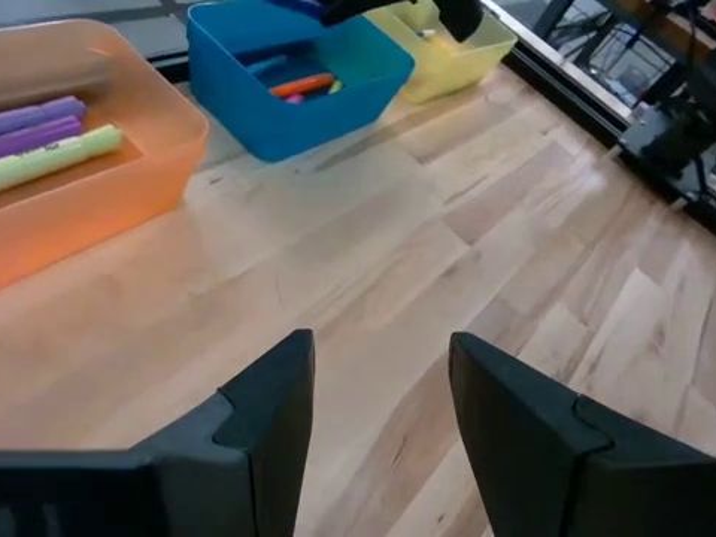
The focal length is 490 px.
Straight-line range from the fingertips to the orange bin at (8, 188): 30.0 centimeters.
